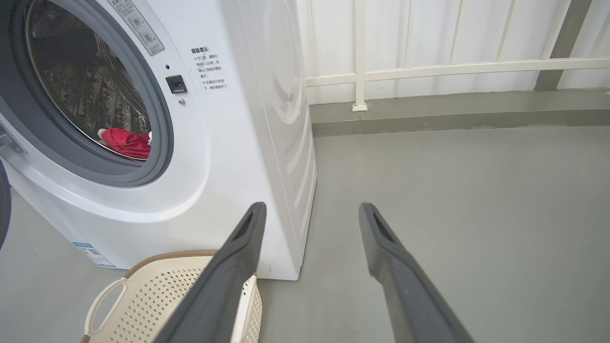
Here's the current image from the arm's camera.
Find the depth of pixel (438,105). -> 1.035 meters
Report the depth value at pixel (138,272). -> 0.476 meters
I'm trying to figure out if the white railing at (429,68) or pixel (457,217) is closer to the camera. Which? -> pixel (457,217)
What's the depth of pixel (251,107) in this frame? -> 0.296 meters
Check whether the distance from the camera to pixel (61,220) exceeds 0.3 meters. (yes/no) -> yes
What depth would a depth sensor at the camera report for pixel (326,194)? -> 0.778 meters
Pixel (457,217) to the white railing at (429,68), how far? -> 0.669 meters
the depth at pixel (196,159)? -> 0.368 meters
